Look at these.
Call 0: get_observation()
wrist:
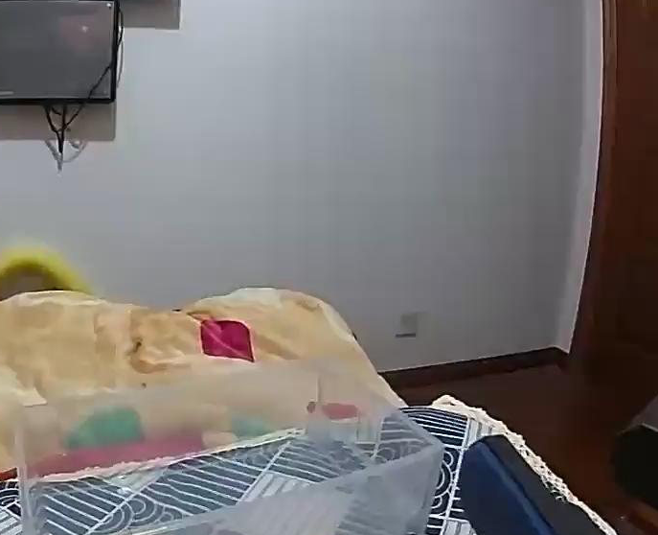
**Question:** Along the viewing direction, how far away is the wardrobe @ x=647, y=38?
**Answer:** I'd estimate 1.99 meters.

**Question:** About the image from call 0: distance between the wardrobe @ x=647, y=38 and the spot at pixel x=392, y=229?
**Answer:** It comes to 1.34 meters.

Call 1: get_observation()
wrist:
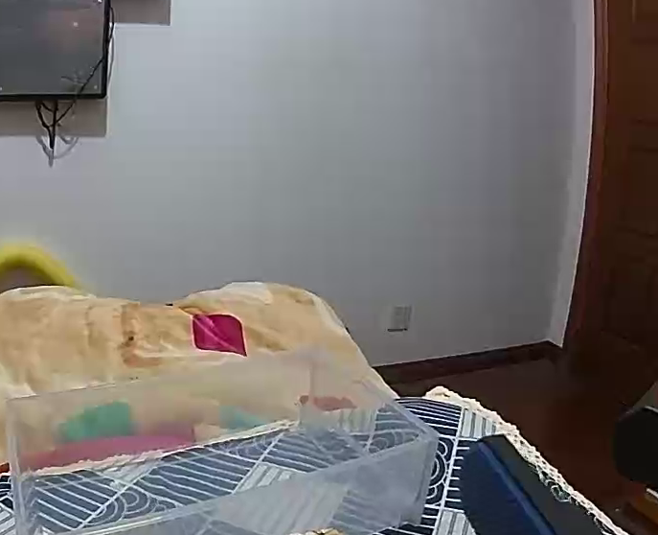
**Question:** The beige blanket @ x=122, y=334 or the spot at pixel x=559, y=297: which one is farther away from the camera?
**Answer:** I think the spot at pixel x=559, y=297.

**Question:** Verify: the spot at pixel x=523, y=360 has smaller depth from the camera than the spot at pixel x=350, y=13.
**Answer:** no

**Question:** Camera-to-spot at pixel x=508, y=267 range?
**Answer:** Approximately 2.36 meters.

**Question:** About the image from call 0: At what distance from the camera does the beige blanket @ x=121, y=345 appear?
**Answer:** I'd estimate 0.84 meters.

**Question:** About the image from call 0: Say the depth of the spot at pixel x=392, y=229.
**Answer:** 2.02 meters from the camera.

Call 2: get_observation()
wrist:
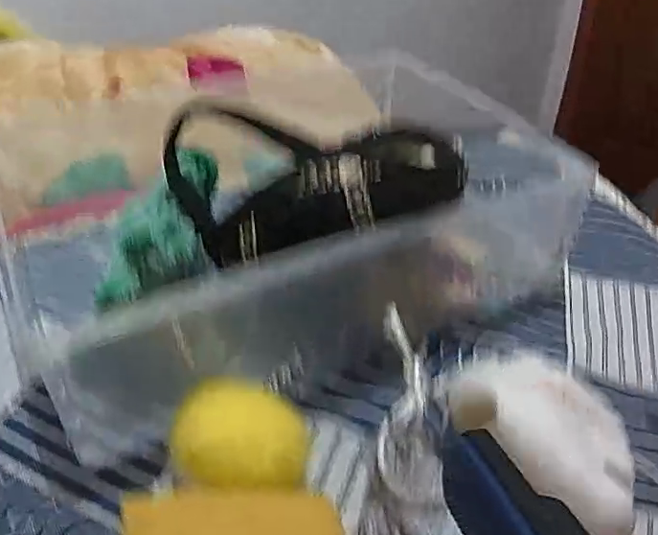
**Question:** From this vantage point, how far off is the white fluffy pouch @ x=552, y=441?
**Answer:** It's about 0.15 meters away.

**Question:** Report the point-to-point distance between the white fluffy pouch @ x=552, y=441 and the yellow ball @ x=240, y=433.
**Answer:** Close to 0.09 meters.

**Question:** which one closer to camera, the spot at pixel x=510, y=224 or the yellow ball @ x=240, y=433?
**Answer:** The yellow ball @ x=240, y=433 is nearer the lens.

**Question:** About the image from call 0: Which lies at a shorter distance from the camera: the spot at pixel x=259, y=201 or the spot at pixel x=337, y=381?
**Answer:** That would be the spot at pixel x=337, y=381.

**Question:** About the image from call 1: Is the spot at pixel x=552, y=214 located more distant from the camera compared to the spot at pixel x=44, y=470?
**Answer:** yes

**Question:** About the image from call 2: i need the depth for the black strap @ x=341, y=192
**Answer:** Roughly 0.21 meters.

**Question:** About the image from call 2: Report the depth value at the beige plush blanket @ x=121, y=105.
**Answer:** The camera is 0.28 meters from the beige plush blanket @ x=121, y=105.

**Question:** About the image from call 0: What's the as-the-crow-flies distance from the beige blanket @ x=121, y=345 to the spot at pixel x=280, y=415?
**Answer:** 0.45 meters or so.

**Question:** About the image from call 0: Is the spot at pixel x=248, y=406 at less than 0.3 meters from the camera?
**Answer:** no

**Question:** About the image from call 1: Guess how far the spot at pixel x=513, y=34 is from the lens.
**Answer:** I'd say 2.11 meters.

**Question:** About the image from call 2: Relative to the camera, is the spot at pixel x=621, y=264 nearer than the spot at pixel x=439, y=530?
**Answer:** no

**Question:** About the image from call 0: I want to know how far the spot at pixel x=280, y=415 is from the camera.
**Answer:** Its depth is about 0.49 meters.

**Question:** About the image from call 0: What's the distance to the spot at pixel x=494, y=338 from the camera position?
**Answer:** 2.39 meters or so.

